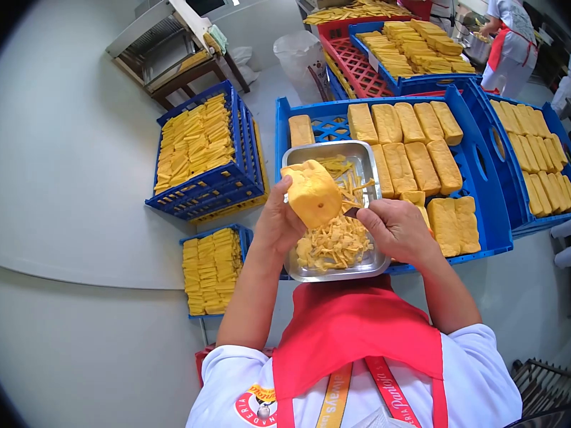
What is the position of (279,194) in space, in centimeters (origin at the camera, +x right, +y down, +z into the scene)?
(-0.9, -2.9, 32.4)

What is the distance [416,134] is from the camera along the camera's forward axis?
0.471 meters

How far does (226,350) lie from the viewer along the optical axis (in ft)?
0.955

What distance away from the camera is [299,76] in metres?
1.260

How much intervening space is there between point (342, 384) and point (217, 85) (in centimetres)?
161.6

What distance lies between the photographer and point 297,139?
54.9 centimetres

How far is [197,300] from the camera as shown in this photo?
1247 mm

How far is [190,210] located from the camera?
4.610ft

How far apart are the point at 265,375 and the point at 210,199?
48.95 inches

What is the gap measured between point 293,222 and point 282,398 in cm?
27.3

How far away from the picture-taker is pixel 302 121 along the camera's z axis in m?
0.568

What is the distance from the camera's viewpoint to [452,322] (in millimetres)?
234

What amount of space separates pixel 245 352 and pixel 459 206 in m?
0.538

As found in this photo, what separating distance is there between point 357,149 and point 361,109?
147 mm

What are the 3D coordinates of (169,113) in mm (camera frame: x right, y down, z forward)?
(-883, -764, 1374)

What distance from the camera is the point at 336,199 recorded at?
30.0cm

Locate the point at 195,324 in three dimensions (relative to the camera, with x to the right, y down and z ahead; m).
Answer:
(-0.622, 0.741, 1.265)

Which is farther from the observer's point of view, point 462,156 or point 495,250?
point 462,156

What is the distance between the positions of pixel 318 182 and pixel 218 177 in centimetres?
93.9
